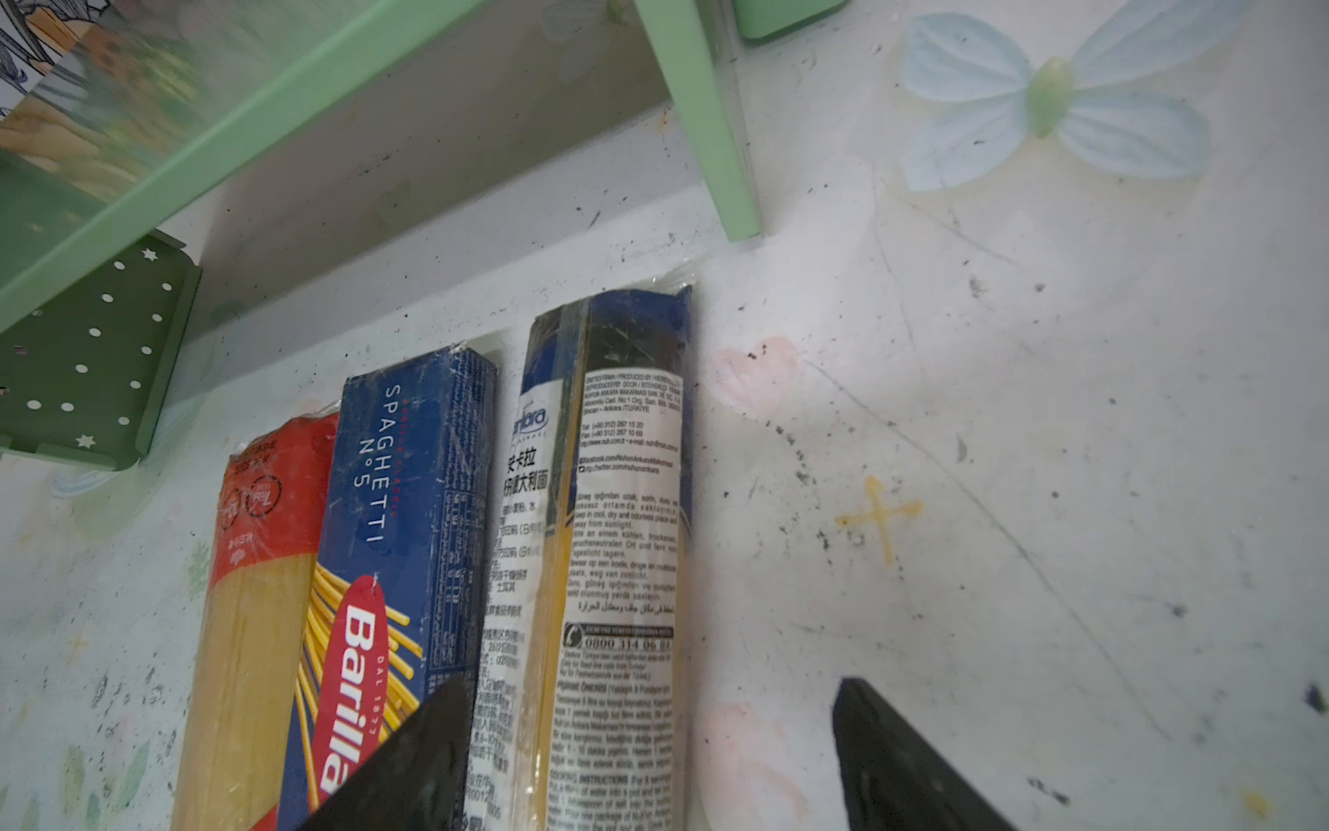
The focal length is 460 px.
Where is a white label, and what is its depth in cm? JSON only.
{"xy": [611, 746], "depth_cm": 13.3}
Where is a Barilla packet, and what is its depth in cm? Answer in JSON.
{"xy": [399, 573], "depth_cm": 18.6}
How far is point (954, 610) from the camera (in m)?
0.135
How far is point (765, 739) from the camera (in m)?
0.146
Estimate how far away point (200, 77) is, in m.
0.124
